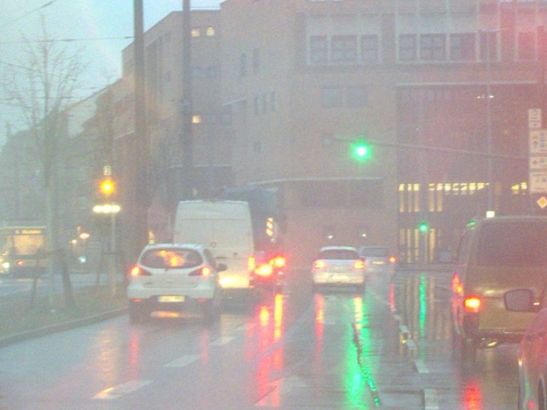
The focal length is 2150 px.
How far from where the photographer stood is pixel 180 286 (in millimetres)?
41558

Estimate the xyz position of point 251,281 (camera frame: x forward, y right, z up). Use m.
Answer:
(48.87, -0.51, -1.73)

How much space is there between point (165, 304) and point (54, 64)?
6116 mm

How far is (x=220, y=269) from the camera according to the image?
41.8 meters

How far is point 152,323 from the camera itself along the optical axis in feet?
136

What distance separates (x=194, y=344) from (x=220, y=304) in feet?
3.09

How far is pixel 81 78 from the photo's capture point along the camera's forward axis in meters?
44.3

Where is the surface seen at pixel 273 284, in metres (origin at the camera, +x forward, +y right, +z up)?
(48.87, 0.00, -1.80)

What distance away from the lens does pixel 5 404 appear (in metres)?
17.6

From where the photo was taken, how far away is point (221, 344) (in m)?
41.5

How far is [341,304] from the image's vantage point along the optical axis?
6886cm

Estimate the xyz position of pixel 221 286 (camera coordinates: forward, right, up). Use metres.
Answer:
(41.58, -1.01, -1.57)

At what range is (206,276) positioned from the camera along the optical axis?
41.5m

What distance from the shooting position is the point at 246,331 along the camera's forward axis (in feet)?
160
